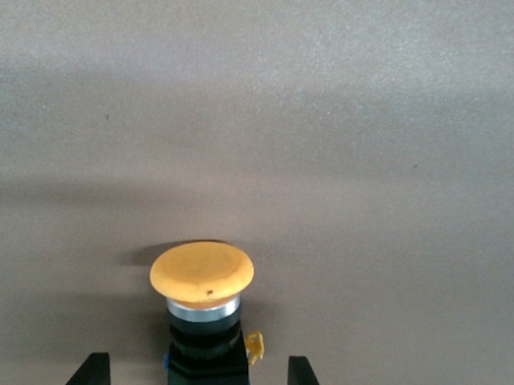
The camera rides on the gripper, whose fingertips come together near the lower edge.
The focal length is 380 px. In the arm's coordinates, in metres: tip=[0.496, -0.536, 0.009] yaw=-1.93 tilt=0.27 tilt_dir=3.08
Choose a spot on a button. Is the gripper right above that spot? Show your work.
Button: at (204, 339)
Spot straight below the gripper: (198, 383)
Error right in the image ≈ 0.003 m
Error up in the image ≈ 0.030 m
Image right, in the arm's axes = (cos(yaw), sin(yaw)) = (cos(-1.93), sin(-1.93)) = (-0.352, -0.936)
Image up, in the arm's axes = (-sin(yaw), cos(yaw)) = (0.936, -0.352)
Move = error right * image right + error up * image up = 0.003 * (-0.352, -0.936) + 0.030 * (0.936, -0.352) = (0.027, -0.013) m
Target = tip + move = (0.496, -0.536) + (0.027, -0.013) = (0.523, -0.549) m
Length of the move = sqrt(0.027^2 + (-0.013)^2) = 0.030 m
Lined up (within 0.02 m)? 0.030 >= 0.02, so no
